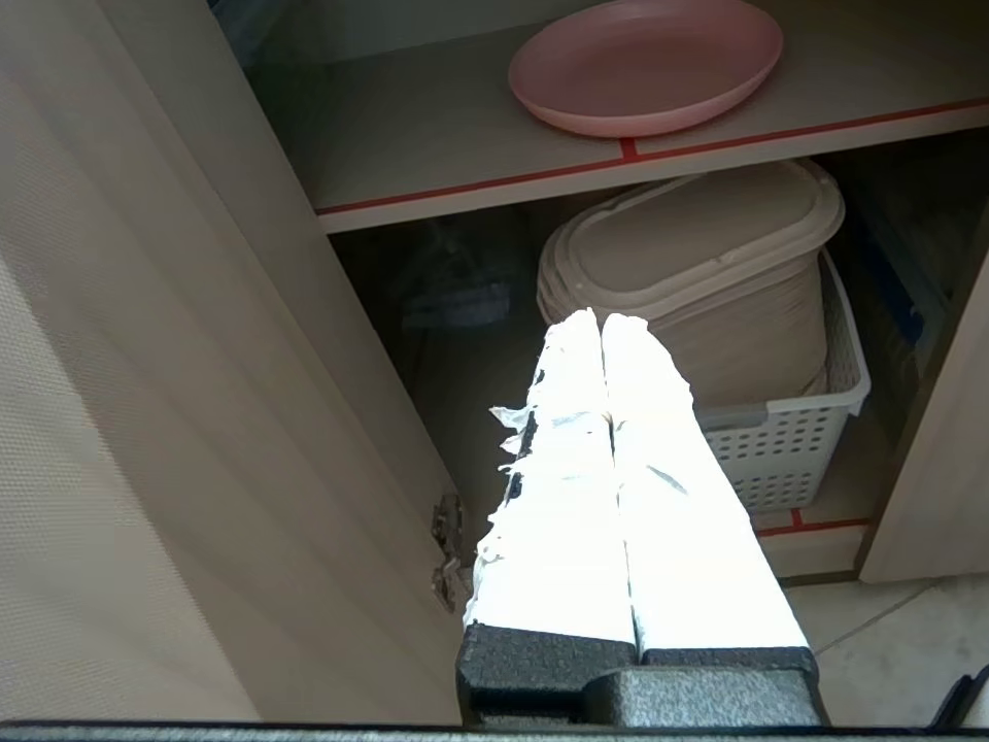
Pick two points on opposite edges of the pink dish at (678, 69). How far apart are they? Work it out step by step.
Real size ≈ 19.6 cm
Edges: (510, 69), (771, 69)
Size in pixels = 771 − 510 = 261 px
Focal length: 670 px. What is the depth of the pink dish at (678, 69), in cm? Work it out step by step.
Distance = focal length × real size / size in pixels = 670 × 19.6 / 261 = 50.3 cm
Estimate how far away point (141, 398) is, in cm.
28.2
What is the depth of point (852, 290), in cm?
70.6
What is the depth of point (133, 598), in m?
0.271
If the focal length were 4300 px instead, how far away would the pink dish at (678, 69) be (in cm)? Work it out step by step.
Distance = focal length × real size / size in pixels = 4300 × 19.6 / 261 = 322.9 cm
